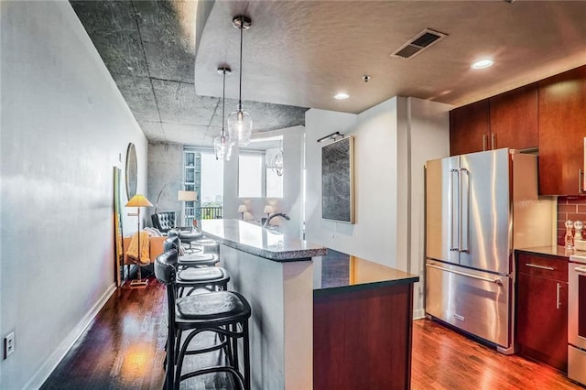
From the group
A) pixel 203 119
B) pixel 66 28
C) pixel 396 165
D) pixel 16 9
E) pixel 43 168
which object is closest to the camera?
pixel 16 9

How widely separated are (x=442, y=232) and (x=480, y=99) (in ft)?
5.45

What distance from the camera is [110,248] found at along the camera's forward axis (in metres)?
4.34

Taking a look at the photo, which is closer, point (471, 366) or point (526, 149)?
point (471, 366)

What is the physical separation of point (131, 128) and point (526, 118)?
6242mm

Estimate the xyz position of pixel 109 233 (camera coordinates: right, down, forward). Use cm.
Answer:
(-253, 54, 430)

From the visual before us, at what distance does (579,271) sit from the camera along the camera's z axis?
2268 mm

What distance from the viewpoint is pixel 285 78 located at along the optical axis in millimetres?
2965

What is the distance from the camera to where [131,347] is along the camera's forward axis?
272 centimetres

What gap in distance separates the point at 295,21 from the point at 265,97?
5.09 ft

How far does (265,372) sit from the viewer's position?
65.7 inches

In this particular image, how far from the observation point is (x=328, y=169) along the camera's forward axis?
187 inches

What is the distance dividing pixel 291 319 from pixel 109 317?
117 inches

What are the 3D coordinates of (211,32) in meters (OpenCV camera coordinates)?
(-0.57, -1.12, 2.16)

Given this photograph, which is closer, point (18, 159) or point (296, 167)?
point (18, 159)

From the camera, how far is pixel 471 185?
2975 millimetres

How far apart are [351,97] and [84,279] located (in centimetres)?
342

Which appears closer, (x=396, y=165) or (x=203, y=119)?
(x=396, y=165)

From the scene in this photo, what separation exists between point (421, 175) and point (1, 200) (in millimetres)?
3582

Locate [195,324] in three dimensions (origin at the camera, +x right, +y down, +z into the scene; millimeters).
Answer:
(-495, 658, 1586)

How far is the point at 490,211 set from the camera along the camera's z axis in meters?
2.81

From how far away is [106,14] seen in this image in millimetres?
2740

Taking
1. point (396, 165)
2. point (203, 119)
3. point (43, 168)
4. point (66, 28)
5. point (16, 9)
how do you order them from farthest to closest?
point (203, 119) > point (396, 165) > point (66, 28) > point (43, 168) > point (16, 9)
